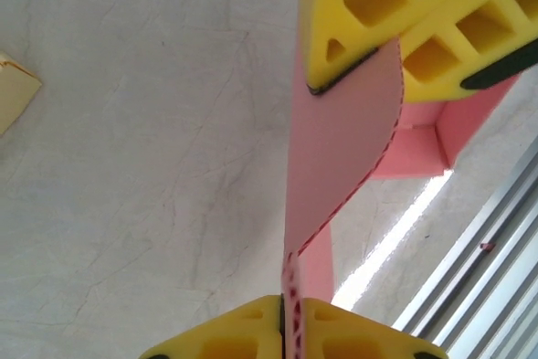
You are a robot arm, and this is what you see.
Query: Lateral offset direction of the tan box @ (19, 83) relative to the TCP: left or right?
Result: left
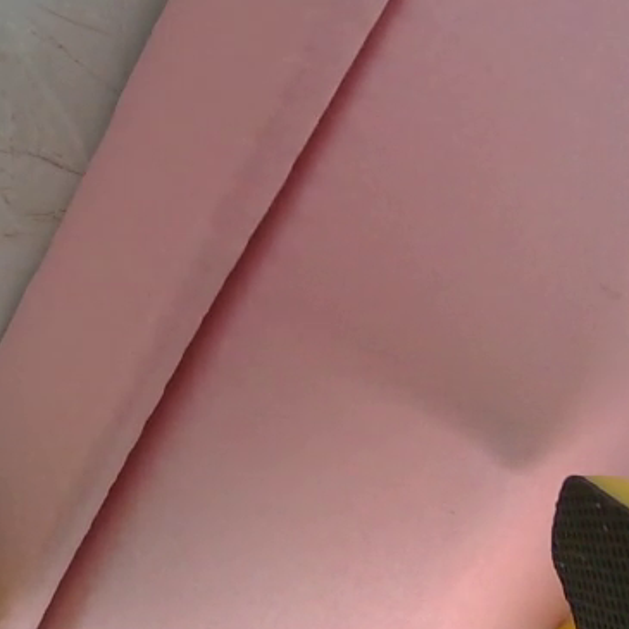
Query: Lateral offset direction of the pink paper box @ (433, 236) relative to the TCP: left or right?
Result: right
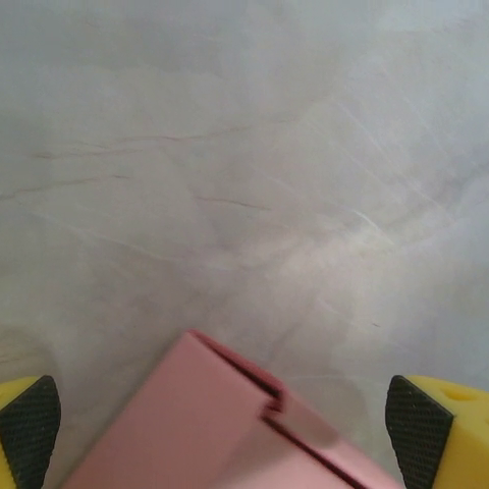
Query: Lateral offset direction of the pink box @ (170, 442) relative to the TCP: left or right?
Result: left
